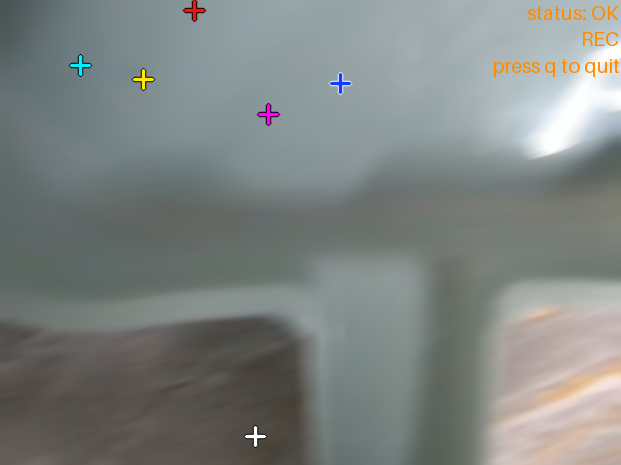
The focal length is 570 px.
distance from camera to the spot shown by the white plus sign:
10.5 centimetres.
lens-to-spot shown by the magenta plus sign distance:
7.9 centimetres.
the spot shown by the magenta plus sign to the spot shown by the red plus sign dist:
1.5 centimetres.
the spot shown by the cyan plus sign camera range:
7.9 centimetres.
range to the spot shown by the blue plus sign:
7.7 centimetres.
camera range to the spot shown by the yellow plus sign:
7.9 centimetres.
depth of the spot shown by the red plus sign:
7.6 centimetres.
